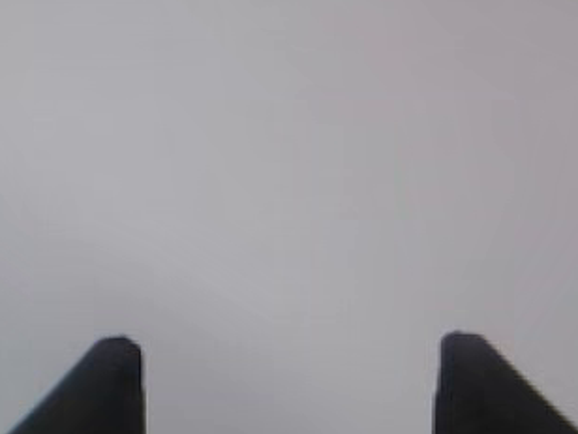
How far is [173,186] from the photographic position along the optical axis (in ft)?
0.997

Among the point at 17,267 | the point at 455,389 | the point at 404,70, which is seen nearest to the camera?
the point at 455,389

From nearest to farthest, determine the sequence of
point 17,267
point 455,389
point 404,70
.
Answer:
point 455,389 < point 17,267 < point 404,70

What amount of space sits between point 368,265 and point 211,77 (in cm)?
8.2

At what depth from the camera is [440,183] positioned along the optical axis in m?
0.317

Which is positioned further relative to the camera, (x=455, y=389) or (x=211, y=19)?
(x=211, y=19)

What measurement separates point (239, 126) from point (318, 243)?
0.047m

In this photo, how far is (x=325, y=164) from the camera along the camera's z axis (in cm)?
31.2

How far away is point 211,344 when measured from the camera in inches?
11.87

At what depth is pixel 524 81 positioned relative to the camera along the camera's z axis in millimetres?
324

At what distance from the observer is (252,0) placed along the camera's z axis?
0.313m

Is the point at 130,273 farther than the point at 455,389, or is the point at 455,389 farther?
the point at 130,273

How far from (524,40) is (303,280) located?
11.6 cm

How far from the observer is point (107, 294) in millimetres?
298

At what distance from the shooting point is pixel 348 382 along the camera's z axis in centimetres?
30.6

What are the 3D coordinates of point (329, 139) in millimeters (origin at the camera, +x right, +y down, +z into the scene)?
(14, -26, 313)

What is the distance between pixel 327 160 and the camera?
31.2cm

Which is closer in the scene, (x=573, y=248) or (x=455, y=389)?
(x=455, y=389)

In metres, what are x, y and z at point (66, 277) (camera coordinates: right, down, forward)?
(-0.071, 0.019, 0.297)

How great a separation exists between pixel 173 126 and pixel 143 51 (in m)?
0.027

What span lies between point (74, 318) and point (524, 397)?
21.6 centimetres

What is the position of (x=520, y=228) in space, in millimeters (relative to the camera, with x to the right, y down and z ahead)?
(79, 4, 319)

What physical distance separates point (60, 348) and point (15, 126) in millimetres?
73
